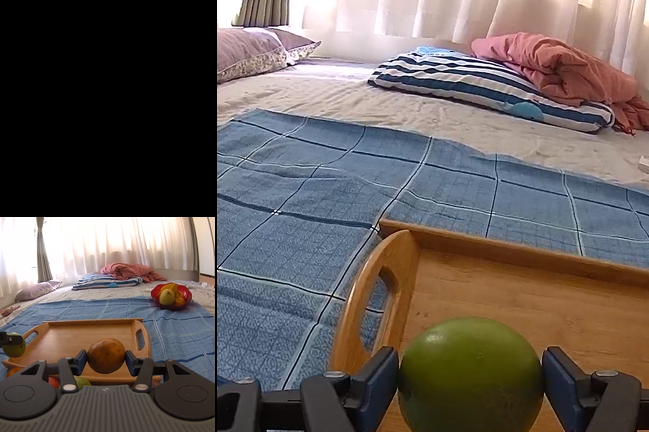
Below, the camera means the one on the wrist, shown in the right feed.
1. How far are the wooden tray at (562, 304) and the green fruit at (470, 392) from each other (cm)?
They're about 23 cm apart.
2. Which one is more in the foreground, the wooden tray at (562, 304) or the green fruit at (470, 392)?
The green fruit, by the look of it.
3. Judging from the image, how far is the point at (264, 45) from the point at (549, 131) (cm)?
That's roughly 99 cm.
4. The point at (549, 131) or the point at (477, 379), farther from camera?
Farther: the point at (549, 131)
